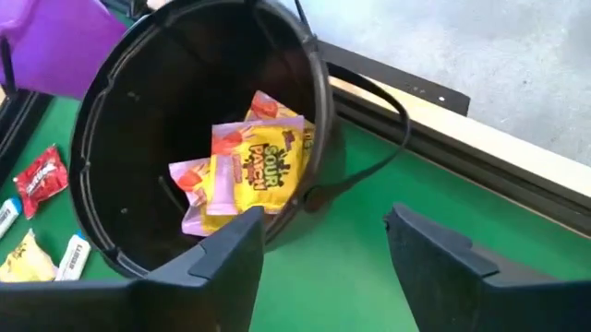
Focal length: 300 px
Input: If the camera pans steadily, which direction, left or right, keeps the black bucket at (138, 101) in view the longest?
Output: left
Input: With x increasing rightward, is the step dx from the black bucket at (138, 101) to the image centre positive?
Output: yes
